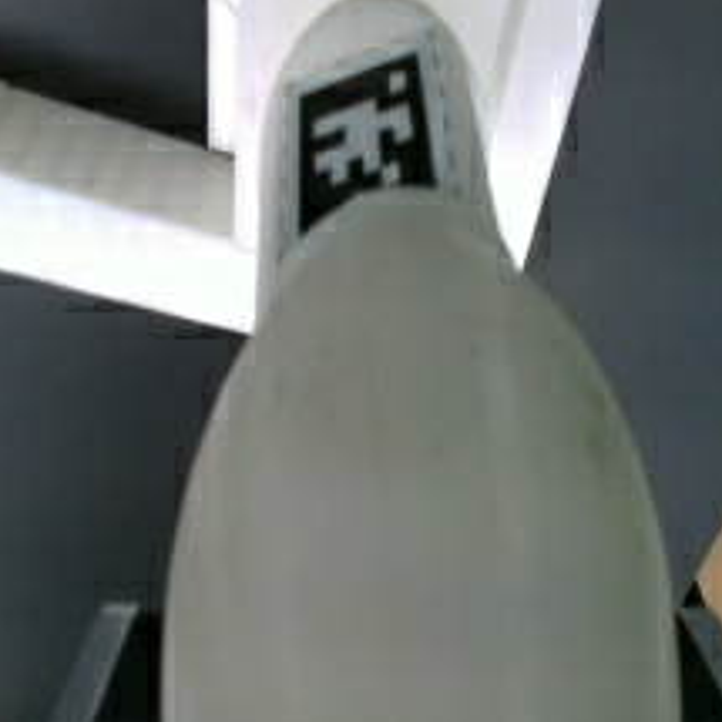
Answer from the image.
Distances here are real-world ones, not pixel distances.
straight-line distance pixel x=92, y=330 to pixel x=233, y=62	93 mm
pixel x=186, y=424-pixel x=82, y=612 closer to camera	Pixel x=186, y=424
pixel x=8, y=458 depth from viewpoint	237 mm
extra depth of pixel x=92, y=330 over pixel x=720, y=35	32 mm
